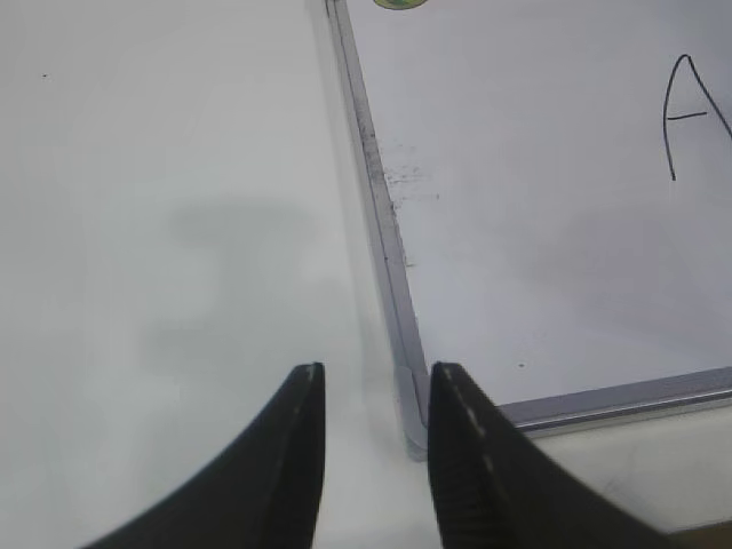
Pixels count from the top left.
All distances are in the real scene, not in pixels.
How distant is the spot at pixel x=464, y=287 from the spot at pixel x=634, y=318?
9.6 cm
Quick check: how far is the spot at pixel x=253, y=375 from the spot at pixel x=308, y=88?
24.5 cm
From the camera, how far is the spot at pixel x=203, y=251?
37.9 cm
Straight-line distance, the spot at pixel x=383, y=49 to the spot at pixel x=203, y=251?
23.0 cm
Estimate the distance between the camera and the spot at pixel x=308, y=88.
45.8 cm
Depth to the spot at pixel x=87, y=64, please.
50.0 cm
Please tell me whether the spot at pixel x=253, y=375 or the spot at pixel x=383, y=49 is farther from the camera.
the spot at pixel x=383, y=49
